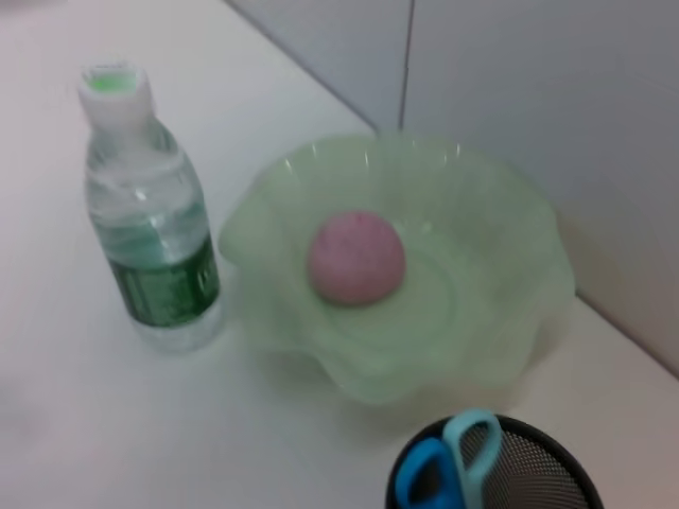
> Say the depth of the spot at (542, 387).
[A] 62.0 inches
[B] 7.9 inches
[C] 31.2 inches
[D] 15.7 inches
[D] 15.7 inches
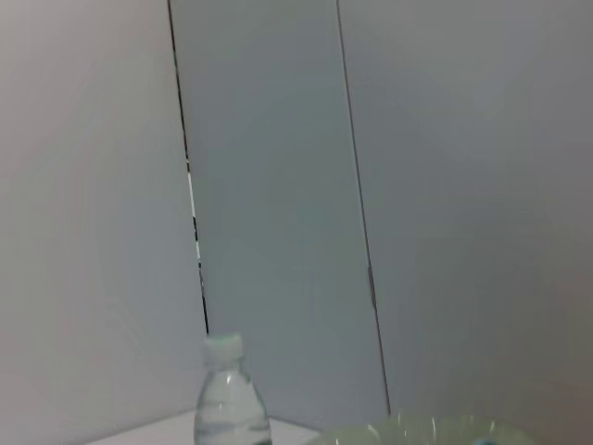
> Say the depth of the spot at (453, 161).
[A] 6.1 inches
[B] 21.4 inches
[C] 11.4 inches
[B] 21.4 inches
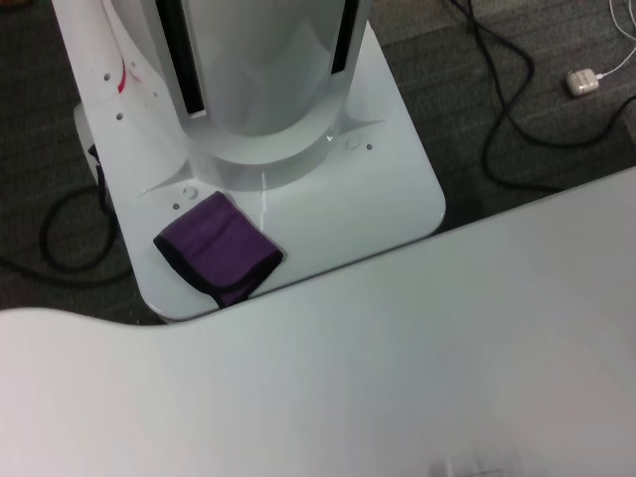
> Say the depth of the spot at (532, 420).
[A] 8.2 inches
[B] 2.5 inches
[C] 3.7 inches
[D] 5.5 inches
[A] 8.2 inches
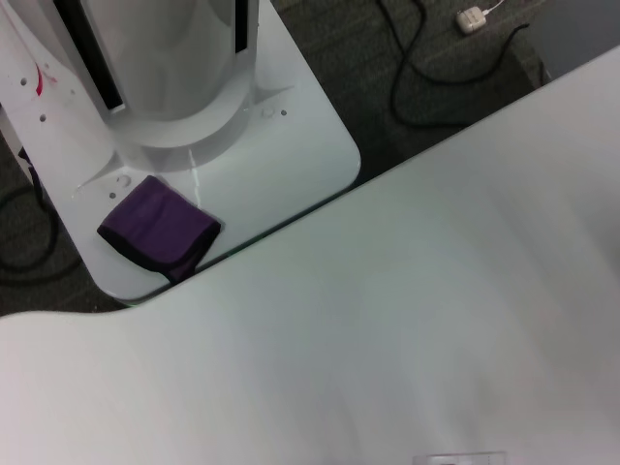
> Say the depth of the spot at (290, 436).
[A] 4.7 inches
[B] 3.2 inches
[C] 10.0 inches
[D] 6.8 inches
[C] 10.0 inches
